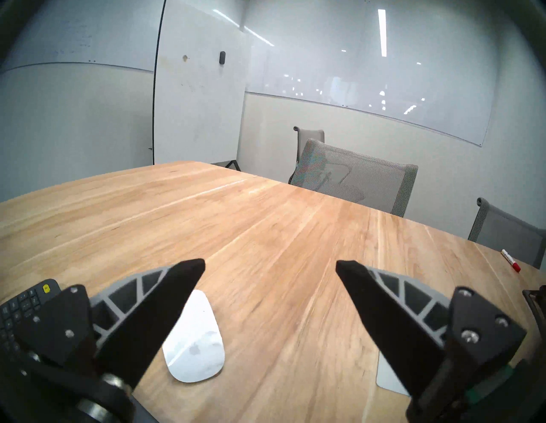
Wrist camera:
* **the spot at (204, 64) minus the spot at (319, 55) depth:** -0.29 m
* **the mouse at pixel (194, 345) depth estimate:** 0.18 m
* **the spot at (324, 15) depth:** 1.98 m
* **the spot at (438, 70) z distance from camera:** 1.67 m
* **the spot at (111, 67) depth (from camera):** 1.37 m
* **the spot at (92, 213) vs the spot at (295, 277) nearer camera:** the spot at (295, 277)
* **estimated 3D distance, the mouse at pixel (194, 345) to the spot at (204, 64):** 2.33 m
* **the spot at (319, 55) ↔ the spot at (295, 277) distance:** 2.64 m
